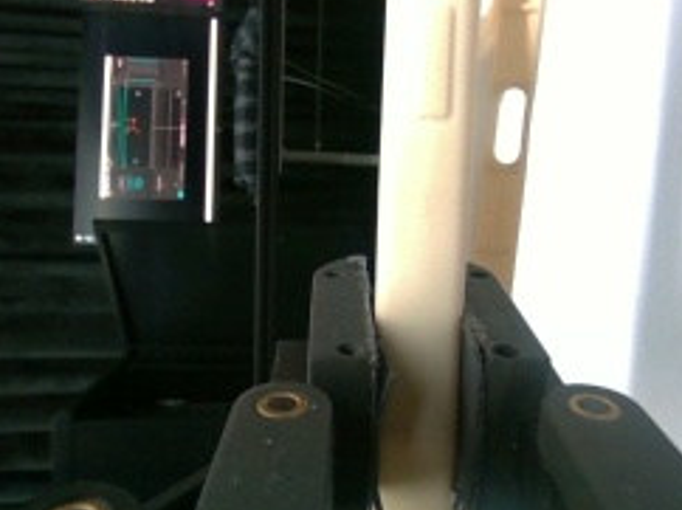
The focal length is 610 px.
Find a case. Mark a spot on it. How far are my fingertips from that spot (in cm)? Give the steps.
Where the fingertips would meet: at (399, 311), depth: about 11.4 cm
Case: at (426, 145), depth: about 8.3 cm
Ahead = object depth - fingertip depth = 8.3 - 11.4 = -3.1 cm
Right of the fingertips: about 0.1 cm
Down from the fingertips: about -2.4 cm
Distance = sqrt(ahead^2 + right^2 + down^2) = sqrt((-3.1)^2 + 0.1^2 + (-2.4)^2) = 3.9 cm
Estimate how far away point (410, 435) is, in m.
0.085
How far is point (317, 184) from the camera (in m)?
1.675
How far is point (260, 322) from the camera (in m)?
1.194
